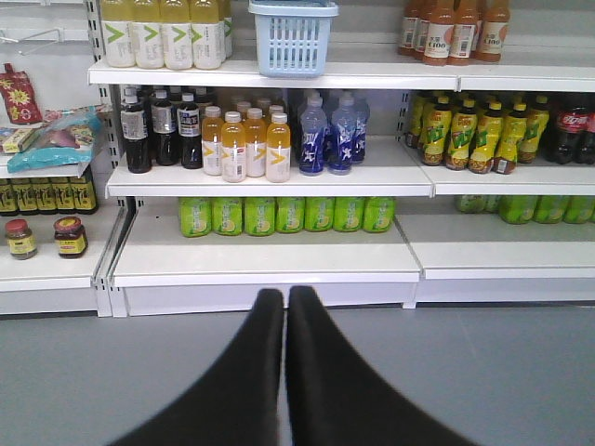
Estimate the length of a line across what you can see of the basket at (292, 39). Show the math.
True size ≈ 16.6 cm
Edge pixels: (256, 39), (329, 39)
Size in pixels = 329 - 256 = 73 px
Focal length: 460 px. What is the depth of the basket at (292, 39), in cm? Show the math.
Distance from the camera = focal length * true size / size in pixels = 460 * 16.6 / 73 = 104.6 cm
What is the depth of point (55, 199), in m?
1.513
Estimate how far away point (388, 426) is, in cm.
6.2
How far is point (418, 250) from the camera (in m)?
1.444
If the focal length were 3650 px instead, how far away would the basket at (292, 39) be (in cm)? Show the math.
Distance from the camera = focal length * true size / size in pixels = 3650 * 16.6 / 73 = 830.0 cm
